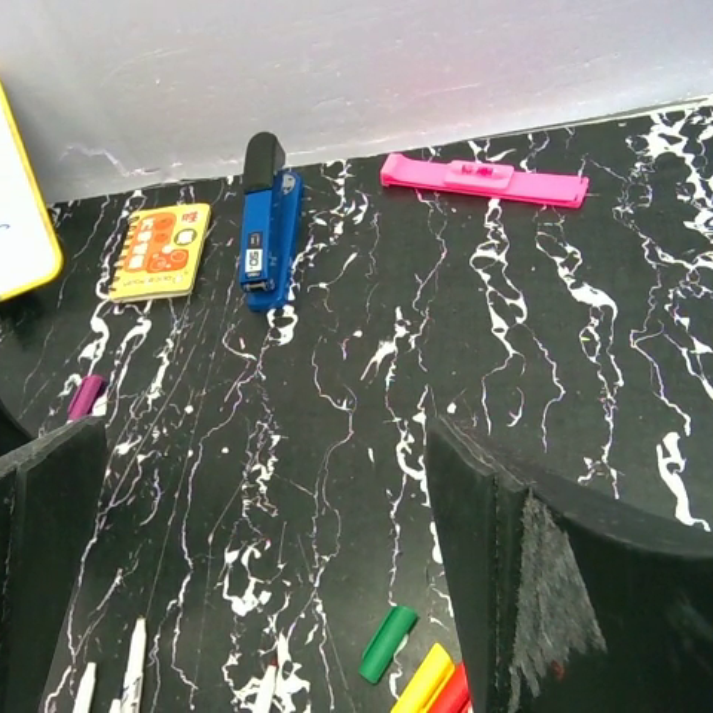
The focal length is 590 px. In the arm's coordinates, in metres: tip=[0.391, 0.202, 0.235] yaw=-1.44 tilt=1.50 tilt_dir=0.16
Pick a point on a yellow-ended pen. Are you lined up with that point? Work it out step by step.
Yellow-ended pen: pixel (435, 669)
Going straight down, the gripper lands at: (400, 605)
Offset right in the picture ≈ 0.013 m
Offset up in the picture ≈ -0.031 m
Picture right, in the arm's axes = (cos(yaw), sin(yaw)) = (cos(-1.44), sin(-1.44)) = (0.130, -0.991)
Picture up, in the arm's axes = (-sin(yaw), cos(yaw)) = (0.991, 0.130)
Move = offset right · picture right + offset up · picture up = 0.013 · (0.130, -0.991) + (-0.031) · (0.991, 0.130) = (-0.029, -0.017) m
Goal = tip + move = (0.391, 0.202) + (-0.029, -0.017) = (0.362, 0.185) m
Length of the move = √((-0.029)² + (-0.017)²) = 0.034 m
Lined up (within 0.02 m)? 0.034 ≥ 0.02, so no
